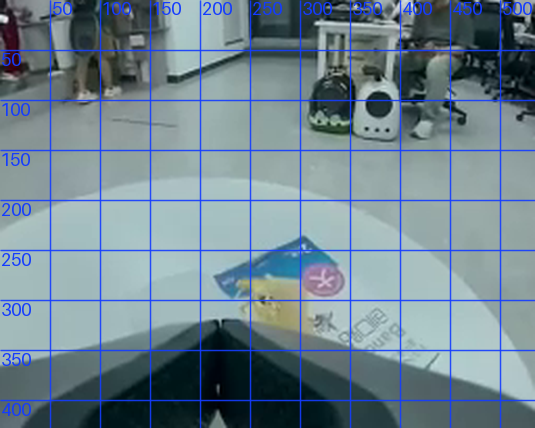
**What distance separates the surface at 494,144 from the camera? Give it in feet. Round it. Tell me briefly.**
The depth at the surface at 494,144 is 7 feet.

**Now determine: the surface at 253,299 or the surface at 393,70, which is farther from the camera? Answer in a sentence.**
Of the surface at 253,299 and the surface at 393,70, the one farther from the camera is the surface at 393,70.

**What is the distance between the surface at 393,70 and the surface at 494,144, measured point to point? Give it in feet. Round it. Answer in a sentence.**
The estimated distance from the surface at 494,144 to the surface at 393,70 is 3 feet.

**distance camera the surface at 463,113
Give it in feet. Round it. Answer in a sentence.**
The distance between the camera and the surface at 463,113 comes out to 8 feet.

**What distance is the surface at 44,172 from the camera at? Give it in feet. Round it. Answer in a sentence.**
Looking through the camera, the surface at 44,172 is about 5 feet away.

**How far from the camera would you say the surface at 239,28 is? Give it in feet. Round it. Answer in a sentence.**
The z-distance from the camera to the surface at 239,28 is 15 feet.

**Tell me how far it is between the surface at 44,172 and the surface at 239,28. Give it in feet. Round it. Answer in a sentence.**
The estimated distance from the surface at 239,28 to the surface at 44,172 is 13 feet.

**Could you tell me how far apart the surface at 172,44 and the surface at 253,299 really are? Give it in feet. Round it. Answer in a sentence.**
From the surface at 172,44 to the surface at 253,299 it is 12 feet.

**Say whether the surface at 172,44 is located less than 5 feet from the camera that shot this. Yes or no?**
No.

